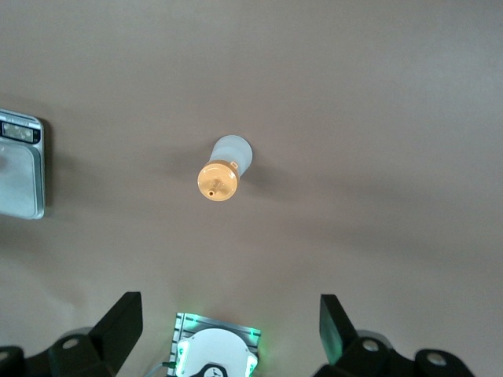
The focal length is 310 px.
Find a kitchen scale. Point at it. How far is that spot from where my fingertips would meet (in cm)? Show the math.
Where the fingertips would meet: at (233, 300), depth ≈ 16.4 cm
Kitchen scale: at (21, 164), depth ≈ 54.3 cm
Forward = object depth - fingertip depth = 54.3 - 16.4 = 37.9 cm
Right of the fingertips ≈ -40.7 cm
Down from the fingertips ≈ -10.6 cm
Distance = sqrt(forward^2 + right^2 + down^2) = sqrt(37.9^2 + (-40.7)^2 + (-10.6)^2) = 56.6 cm
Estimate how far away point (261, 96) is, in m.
0.508
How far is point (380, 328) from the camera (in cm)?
65.9
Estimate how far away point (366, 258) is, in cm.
60.0
